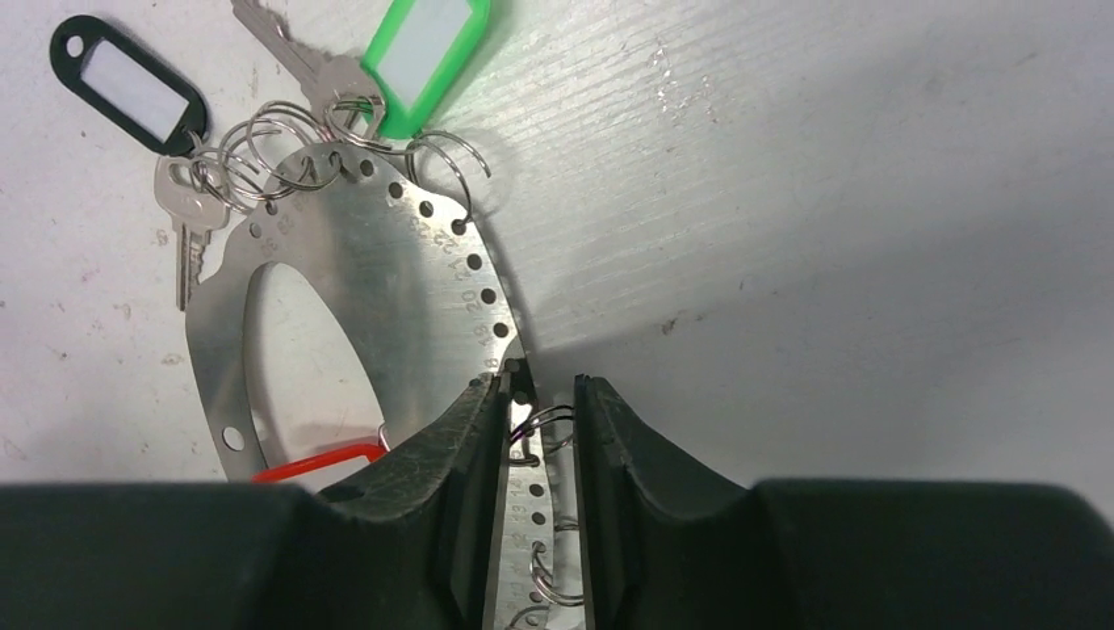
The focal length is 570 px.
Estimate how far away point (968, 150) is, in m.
0.111
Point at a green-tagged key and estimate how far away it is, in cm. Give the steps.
Position in the image: (431, 29)
Endpoints: (377, 31), (454, 78)
Apparent size = √((454 - 377)² + (78 - 31)²) = 90 px
Physical size ≈ 2.2 cm
Depth = focal length · physical size / apparent size = 570 · 2.2 / 90 = 13.9 cm
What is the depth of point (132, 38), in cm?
16.0
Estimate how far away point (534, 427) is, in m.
0.157
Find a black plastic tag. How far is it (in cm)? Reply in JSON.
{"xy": [71, 53], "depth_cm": 16.5}
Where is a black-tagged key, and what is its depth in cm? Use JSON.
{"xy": [105, 68], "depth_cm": 16.3}
